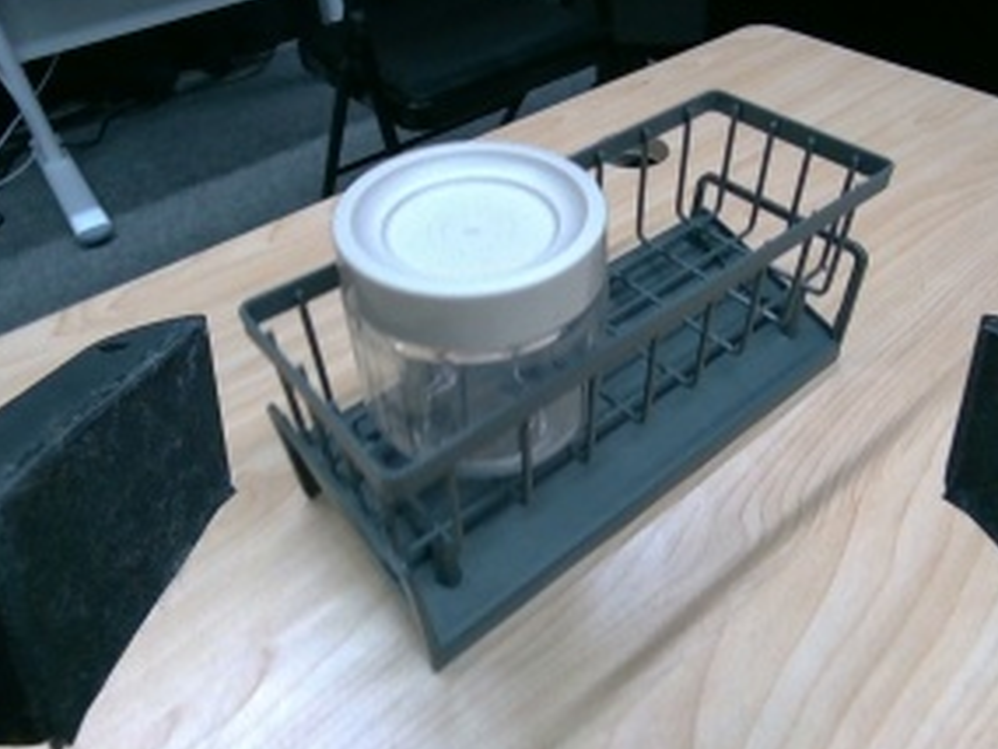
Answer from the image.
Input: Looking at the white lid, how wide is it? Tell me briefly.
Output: I'd estimate 7.1 centimeters.
